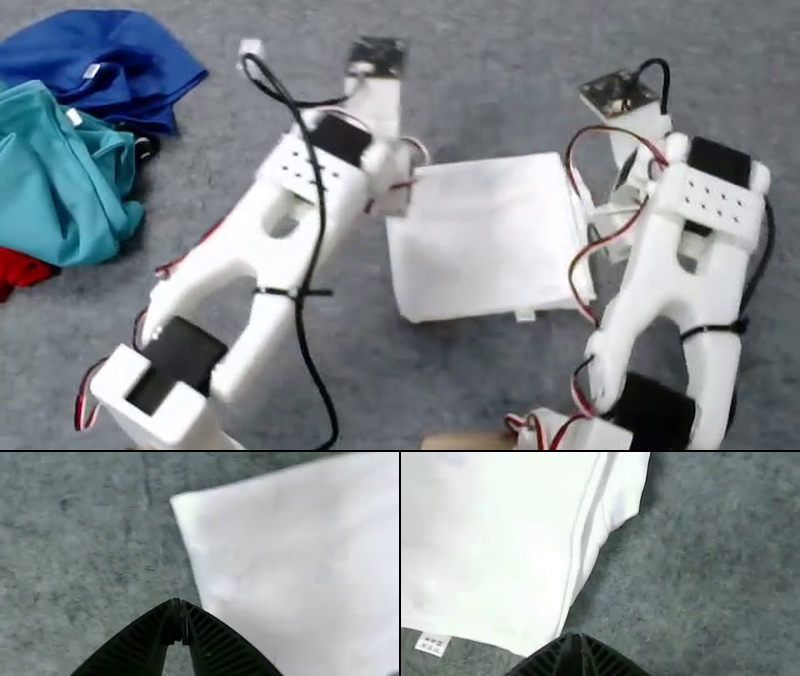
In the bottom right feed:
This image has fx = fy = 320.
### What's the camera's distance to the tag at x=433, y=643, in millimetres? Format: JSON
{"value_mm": 187}

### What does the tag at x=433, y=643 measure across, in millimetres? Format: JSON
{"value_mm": 16}

